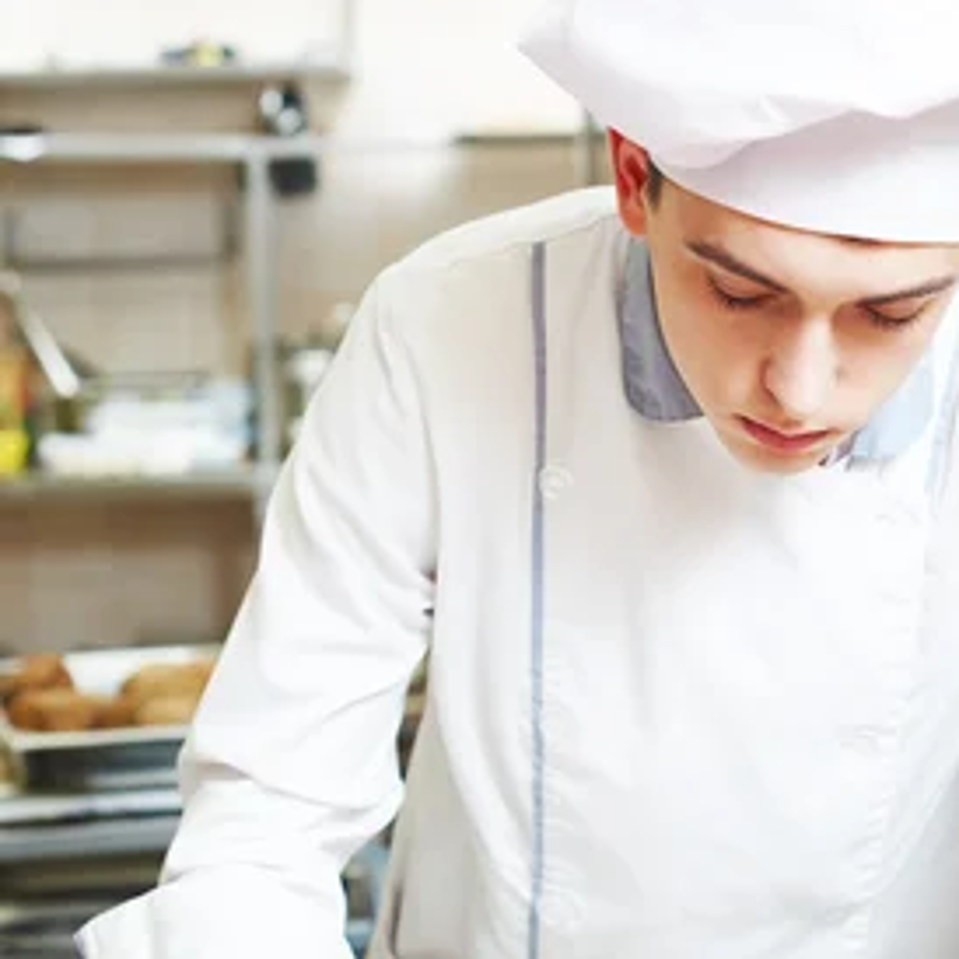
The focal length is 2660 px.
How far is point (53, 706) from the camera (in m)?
3.453
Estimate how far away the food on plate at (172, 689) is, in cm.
366.1
